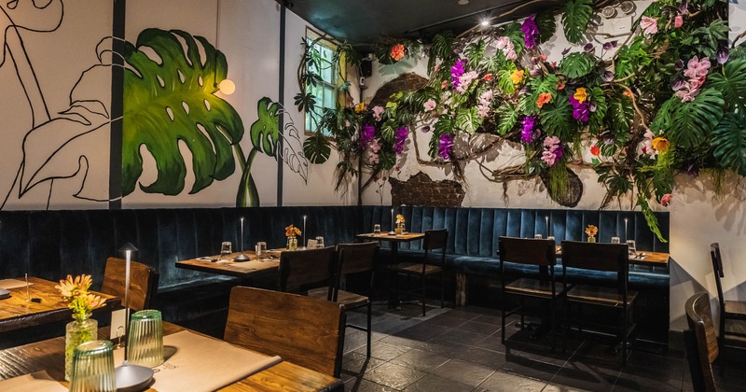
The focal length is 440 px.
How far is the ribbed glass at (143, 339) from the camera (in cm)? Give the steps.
Edges: (143, 309), (146, 367)
True size ≈ 13.3 cm
Size in the image = sqrt((146 - 143)^2 + (367 - 309)^2) = 58 px
Depth = focal length * true size / size in the image = 440 * 13.3 / 58 = 100.9 cm
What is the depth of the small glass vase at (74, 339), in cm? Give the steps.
Edges: (73, 316), (71, 375)
True size ≈ 13.4 cm
Size in the image = sqrt((73 - 71)^2 + (375 - 316)^2) = 59 px
Depth = focal length * true size / size in the image = 440 * 13.4 / 59 = 99.9 cm
